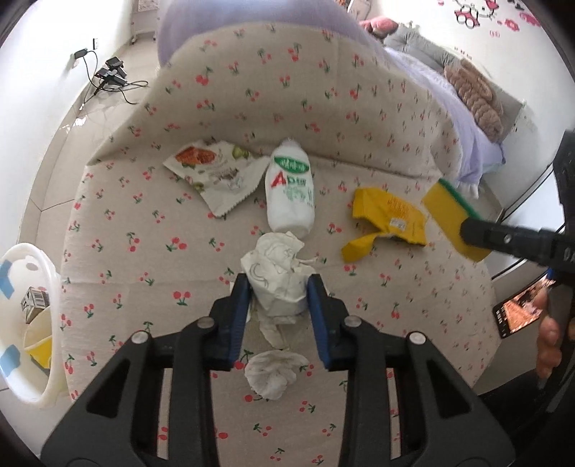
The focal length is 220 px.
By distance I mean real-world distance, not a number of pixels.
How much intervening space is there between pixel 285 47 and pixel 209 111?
97 millimetres

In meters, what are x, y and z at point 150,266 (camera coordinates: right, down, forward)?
(-0.105, 0.033, 0.158)

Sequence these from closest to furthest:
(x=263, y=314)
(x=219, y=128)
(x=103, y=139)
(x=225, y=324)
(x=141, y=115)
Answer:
(x=225, y=324), (x=263, y=314), (x=141, y=115), (x=219, y=128), (x=103, y=139)

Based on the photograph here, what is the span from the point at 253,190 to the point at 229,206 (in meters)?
0.03

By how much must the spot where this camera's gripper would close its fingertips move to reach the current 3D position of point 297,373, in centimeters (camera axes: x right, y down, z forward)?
(1.5, 8.0, 1.3)

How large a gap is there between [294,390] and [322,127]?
0.26 meters

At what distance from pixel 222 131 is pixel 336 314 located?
8.35 inches

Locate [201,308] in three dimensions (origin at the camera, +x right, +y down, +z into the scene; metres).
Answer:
(-0.058, 0.063, 0.153)

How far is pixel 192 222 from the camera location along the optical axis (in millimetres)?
189

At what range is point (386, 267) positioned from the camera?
216 millimetres

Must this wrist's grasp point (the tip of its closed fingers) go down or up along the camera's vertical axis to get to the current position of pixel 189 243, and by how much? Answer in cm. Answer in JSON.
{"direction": "up", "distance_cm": 2.0}

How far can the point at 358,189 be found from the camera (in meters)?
0.25

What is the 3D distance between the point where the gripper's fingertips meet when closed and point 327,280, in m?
0.08

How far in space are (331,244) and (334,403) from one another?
15.2 cm

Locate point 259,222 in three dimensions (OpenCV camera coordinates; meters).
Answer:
(-0.018, -0.003, 0.207)

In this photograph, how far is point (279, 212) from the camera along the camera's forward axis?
18.6cm

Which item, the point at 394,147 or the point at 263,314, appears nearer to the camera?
the point at 263,314

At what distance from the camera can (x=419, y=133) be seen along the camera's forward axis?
0.27 m

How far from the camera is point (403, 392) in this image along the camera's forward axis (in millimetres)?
49

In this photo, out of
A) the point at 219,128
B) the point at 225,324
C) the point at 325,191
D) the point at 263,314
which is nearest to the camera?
the point at 225,324

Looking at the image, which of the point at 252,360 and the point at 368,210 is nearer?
the point at 252,360

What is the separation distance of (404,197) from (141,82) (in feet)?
4.63

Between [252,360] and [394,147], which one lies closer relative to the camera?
[252,360]

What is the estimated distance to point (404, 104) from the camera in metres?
0.22

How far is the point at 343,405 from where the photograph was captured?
132 millimetres

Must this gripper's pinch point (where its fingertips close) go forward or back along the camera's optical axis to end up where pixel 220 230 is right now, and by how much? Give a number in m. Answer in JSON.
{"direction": "forward", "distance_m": 0.062}

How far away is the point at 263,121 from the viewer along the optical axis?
0.22 meters
